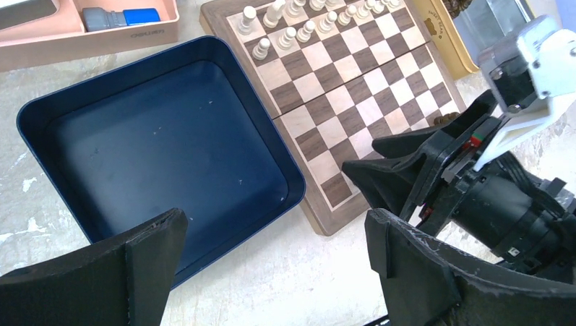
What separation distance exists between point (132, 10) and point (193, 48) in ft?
0.224

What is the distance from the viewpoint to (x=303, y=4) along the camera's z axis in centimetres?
37.1

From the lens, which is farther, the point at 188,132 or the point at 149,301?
the point at 188,132

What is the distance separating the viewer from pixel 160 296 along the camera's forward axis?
11.8 cm

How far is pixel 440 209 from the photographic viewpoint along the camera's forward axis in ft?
0.671

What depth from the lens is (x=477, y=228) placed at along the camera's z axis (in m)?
0.202

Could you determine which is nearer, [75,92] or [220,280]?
[75,92]

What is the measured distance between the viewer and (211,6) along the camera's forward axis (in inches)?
13.03

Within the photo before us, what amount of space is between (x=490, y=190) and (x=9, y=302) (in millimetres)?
227

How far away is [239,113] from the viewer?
0.350m

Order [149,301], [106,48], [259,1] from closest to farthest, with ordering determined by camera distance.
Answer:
[149,301] → [106,48] → [259,1]

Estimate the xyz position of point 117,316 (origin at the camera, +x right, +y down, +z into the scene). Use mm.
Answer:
(-49, 44, 90)

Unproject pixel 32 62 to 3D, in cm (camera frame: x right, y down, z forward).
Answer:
(-23.1, -9.1, 28.4)

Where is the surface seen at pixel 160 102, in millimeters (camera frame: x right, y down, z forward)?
(-131, -63, 323)

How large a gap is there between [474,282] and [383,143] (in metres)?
0.243

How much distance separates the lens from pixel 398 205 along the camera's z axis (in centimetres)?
24.5

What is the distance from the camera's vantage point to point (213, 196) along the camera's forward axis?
329mm

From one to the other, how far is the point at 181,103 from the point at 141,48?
0.222 ft

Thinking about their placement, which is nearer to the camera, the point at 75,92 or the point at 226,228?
the point at 75,92

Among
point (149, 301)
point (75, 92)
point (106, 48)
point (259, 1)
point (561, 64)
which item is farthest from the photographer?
point (259, 1)

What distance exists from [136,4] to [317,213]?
0.293 metres

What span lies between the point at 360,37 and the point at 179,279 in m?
0.343

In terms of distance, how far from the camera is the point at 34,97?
0.287 metres
